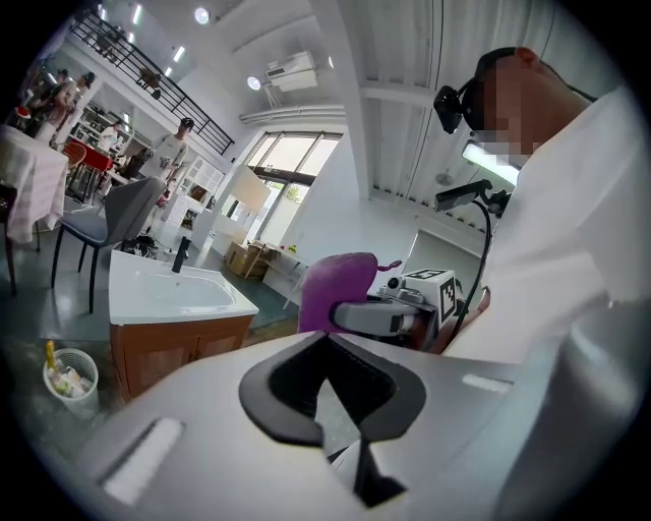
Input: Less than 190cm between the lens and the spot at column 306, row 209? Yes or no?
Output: No.
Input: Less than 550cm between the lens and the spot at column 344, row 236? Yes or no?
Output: Yes.
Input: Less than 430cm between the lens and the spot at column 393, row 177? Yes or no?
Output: Yes.
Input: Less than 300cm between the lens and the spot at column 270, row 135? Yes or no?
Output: No.
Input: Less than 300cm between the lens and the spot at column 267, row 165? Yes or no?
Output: No.
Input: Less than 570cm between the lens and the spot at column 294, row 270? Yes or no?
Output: Yes.
